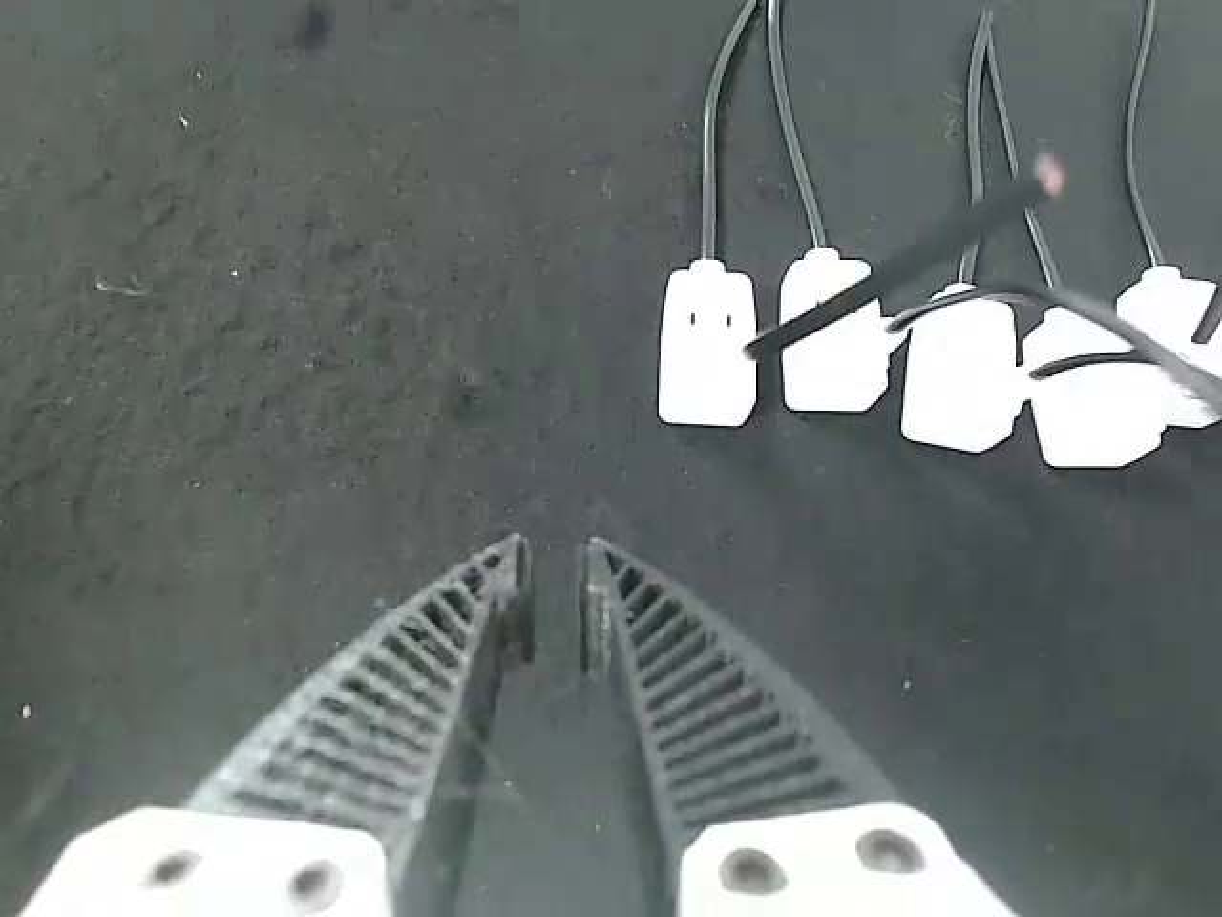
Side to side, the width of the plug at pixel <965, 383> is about 3.7 centimeters.
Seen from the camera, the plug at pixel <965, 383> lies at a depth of 28.2 centimeters.
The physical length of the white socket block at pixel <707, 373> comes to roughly 5.7 centimeters.
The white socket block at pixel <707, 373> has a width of 2.7 centimeters.
